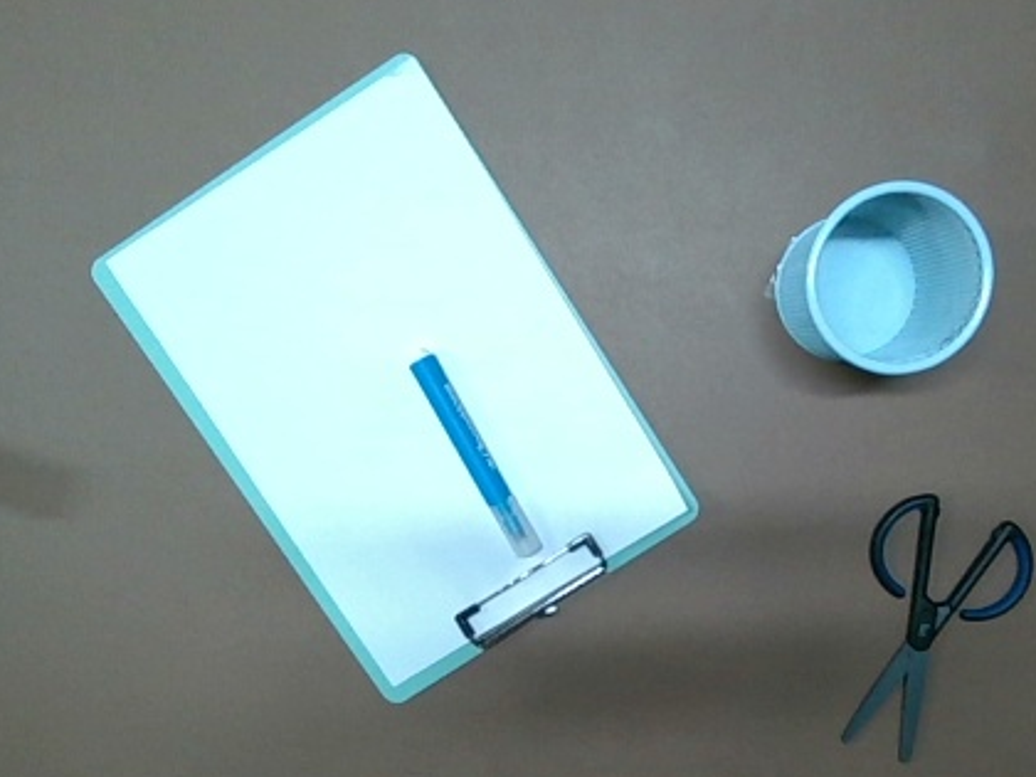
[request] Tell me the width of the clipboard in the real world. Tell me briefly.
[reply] It's about 0.221 m across.
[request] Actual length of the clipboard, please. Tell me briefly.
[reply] It's 0.312 m long.
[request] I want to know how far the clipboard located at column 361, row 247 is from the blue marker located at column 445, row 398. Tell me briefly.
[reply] Somewhere around 0.099 m.
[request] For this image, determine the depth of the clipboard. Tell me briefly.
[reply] It's about 0.541 m away.
